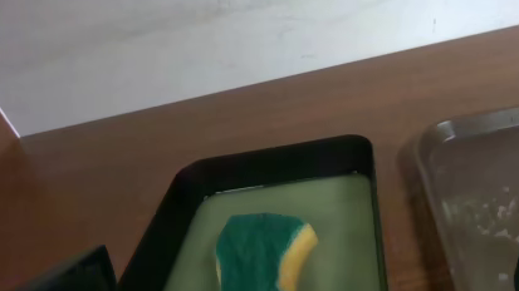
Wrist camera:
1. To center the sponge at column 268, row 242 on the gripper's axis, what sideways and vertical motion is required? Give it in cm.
The gripper should go 3.6 cm to the left and 13.7 cm down.
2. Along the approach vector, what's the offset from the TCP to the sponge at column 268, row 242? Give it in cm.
15.5 cm forward.
